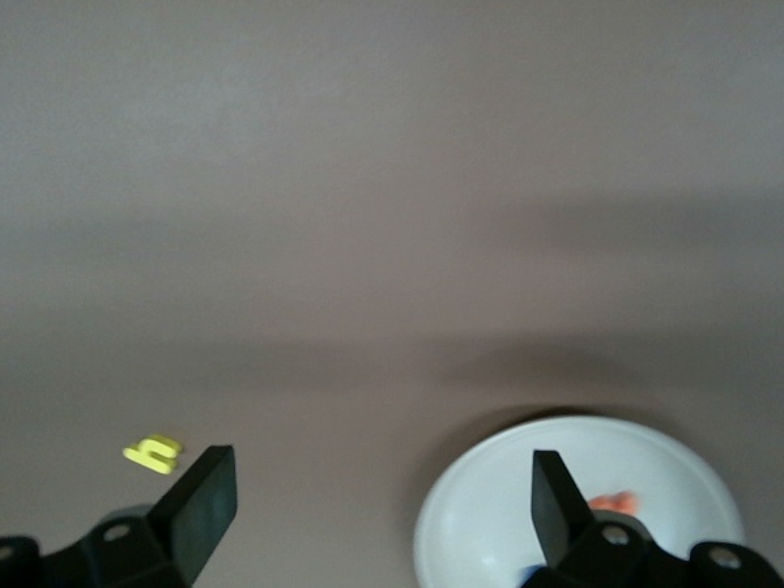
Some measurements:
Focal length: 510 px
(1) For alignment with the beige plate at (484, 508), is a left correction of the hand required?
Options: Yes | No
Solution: No
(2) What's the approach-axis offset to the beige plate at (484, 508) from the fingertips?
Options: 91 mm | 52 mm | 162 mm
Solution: 162 mm
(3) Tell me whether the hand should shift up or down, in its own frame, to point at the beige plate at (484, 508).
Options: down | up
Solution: down
